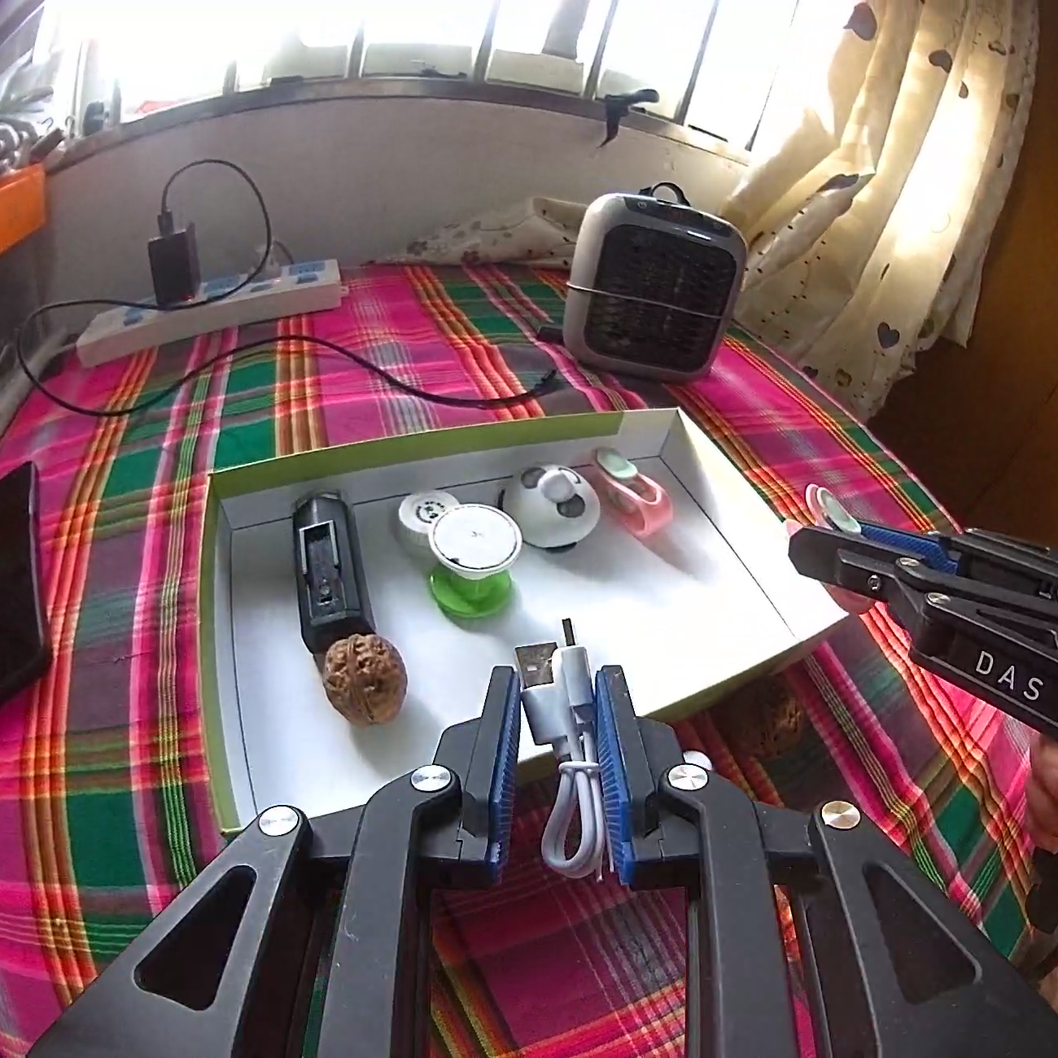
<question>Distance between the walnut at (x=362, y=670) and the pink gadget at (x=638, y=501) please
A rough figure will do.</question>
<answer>about 6 inches</answer>
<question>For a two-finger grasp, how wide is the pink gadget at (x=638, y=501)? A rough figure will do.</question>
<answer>about 1 inch</answer>
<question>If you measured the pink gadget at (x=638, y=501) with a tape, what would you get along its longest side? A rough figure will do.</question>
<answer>about 2 inches</answer>
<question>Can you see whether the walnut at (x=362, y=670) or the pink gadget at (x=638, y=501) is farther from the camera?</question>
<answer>the pink gadget</answer>
